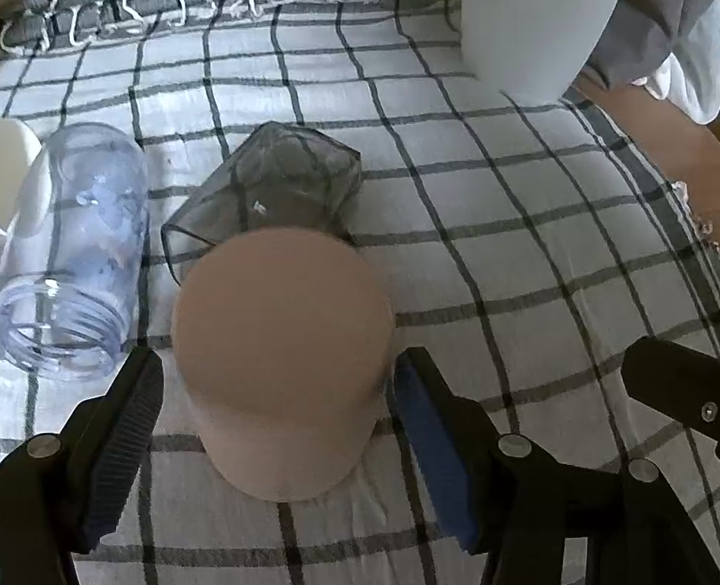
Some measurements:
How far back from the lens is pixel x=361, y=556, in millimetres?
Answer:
That's 174 millimetres.
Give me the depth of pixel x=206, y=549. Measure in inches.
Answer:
I'd estimate 6.5 inches.
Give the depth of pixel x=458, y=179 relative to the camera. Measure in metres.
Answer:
Pixel x=458, y=179 sits about 0.292 metres away.
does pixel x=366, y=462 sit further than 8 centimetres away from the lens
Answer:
Yes
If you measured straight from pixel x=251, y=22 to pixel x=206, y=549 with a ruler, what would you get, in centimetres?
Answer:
Best guess: 41.1 centimetres.
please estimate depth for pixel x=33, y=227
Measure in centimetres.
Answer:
About 15.8 centimetres.
